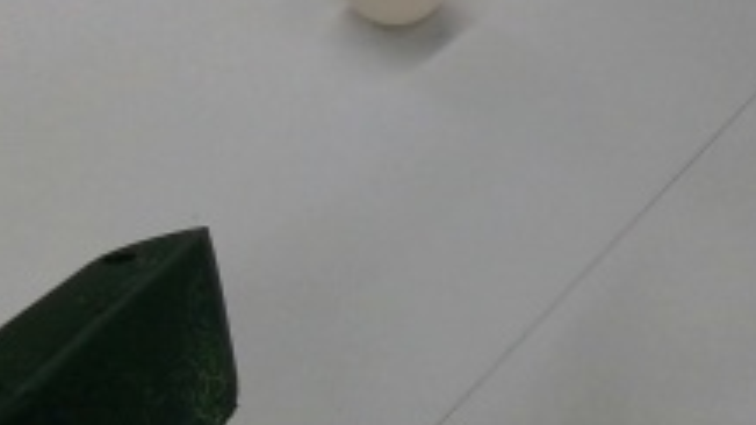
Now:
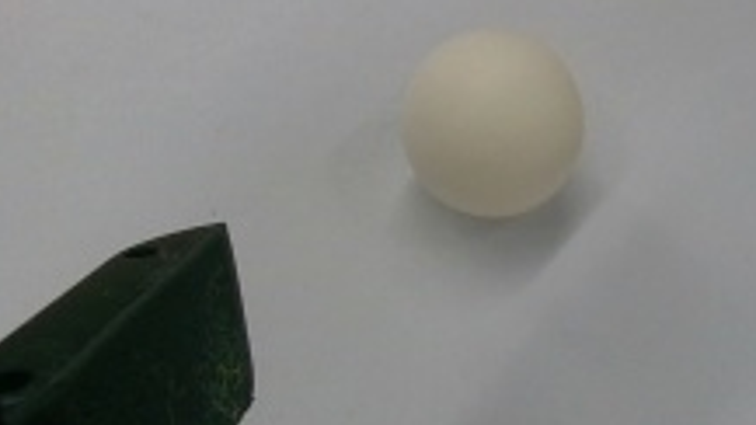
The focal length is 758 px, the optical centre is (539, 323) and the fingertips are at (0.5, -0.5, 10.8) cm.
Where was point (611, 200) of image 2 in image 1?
[482, 26]
